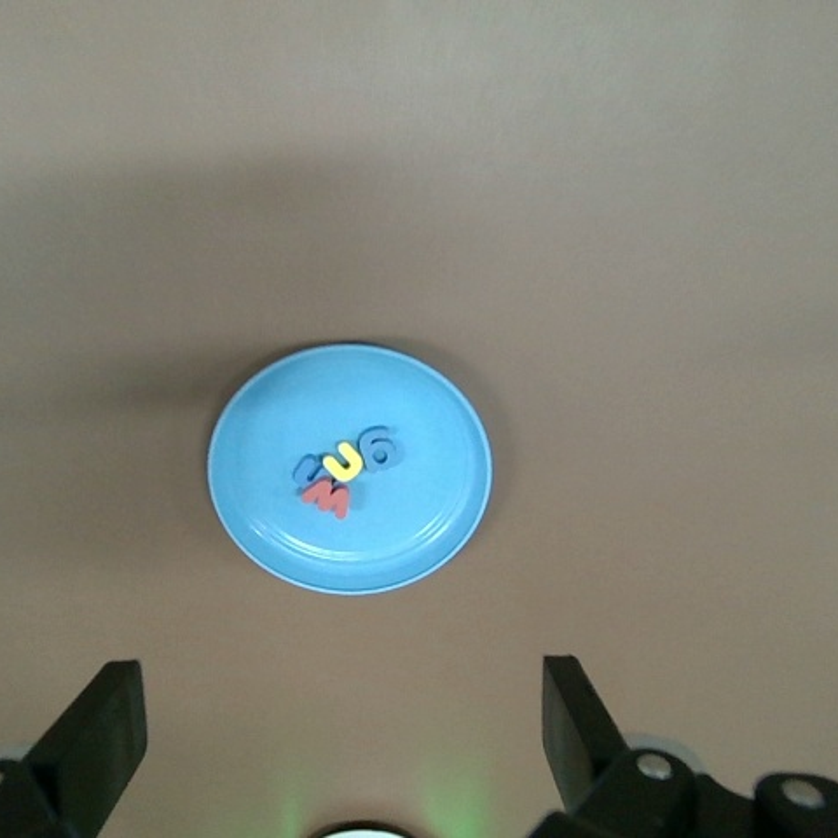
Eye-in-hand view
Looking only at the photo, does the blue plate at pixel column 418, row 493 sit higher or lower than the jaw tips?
Higher.
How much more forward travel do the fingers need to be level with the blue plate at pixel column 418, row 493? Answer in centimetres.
34.1 cm.
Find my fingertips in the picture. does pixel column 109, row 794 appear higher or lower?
Lower.
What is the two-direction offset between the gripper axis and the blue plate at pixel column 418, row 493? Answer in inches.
Right by 1.4 in; down by 1.3 in.
